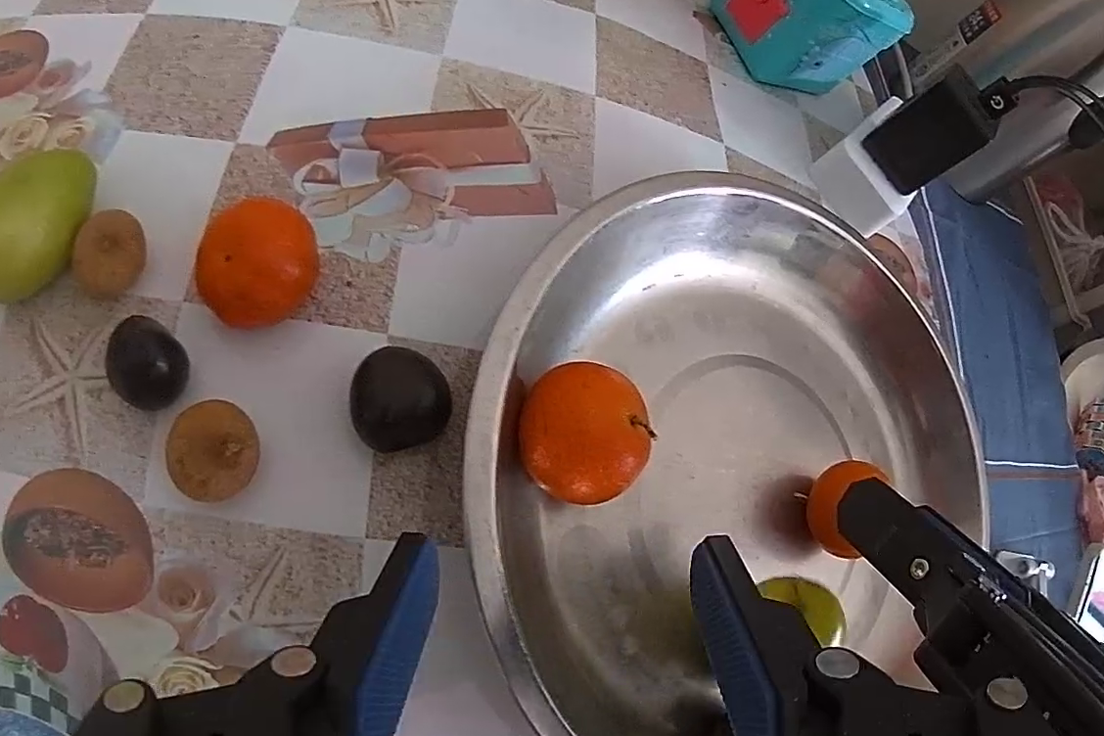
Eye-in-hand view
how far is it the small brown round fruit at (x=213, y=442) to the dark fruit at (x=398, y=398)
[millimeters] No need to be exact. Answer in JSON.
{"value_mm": 50}

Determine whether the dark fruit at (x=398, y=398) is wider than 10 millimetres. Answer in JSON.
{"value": true}

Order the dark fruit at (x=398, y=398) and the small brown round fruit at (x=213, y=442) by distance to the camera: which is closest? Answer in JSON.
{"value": "small brown round fruit"}

